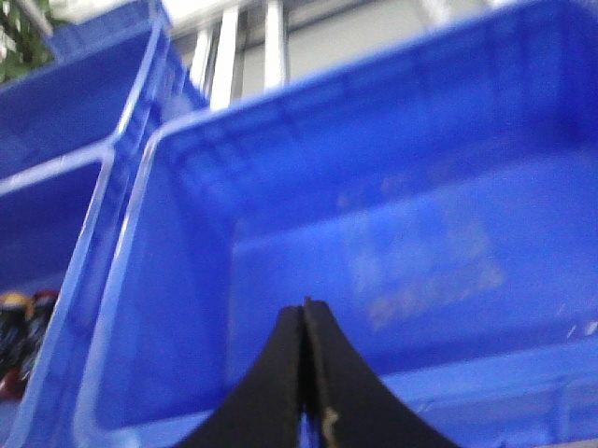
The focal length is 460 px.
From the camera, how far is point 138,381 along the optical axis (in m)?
0.327

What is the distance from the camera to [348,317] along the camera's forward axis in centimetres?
42.5

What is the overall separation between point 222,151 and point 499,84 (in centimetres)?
28.1

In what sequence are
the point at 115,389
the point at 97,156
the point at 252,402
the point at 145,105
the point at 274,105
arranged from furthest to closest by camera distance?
the point at 145,105 → the point at 97,156 → the point at 274,105 → the point at 115,389 → the point at 252,402

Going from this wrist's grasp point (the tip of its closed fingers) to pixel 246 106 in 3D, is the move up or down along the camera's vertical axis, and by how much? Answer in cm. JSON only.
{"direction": "up", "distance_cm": 13.5}

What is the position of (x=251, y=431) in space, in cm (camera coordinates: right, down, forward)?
(-0.7, 3.1, 6.5)

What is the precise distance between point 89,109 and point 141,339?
0.563 meters

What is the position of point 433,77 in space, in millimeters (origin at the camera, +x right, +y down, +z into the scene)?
(122, -128, 431)

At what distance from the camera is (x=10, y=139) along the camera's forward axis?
816 mm

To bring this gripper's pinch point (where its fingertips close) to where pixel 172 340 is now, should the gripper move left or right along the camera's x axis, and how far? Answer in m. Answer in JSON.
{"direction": "left", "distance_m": 0.108}

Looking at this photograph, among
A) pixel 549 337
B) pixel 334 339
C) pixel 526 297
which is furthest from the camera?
pixel 526 297

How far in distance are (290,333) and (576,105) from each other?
0.410 m

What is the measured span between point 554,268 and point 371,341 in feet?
0.537

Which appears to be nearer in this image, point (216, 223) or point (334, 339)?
point (334, 339)

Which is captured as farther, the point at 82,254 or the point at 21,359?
the point at 21,359

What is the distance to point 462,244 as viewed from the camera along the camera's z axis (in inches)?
17.04

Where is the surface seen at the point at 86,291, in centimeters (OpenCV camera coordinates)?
(-17.7, 6.3, 37.7)

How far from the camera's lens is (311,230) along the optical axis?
513 mm

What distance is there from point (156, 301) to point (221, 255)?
0.140 meters

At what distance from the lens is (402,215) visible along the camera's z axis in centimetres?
47.9

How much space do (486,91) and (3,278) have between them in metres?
0.624

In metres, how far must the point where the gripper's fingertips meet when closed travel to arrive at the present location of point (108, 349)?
0.241

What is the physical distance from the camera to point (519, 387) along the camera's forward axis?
206mm

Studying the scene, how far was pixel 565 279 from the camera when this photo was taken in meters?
0.372

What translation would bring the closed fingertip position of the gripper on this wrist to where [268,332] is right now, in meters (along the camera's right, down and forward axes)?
(-0.034, 0.085, 0.334)

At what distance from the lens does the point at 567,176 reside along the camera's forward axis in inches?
17.05

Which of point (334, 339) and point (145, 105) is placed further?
point (145, 105)
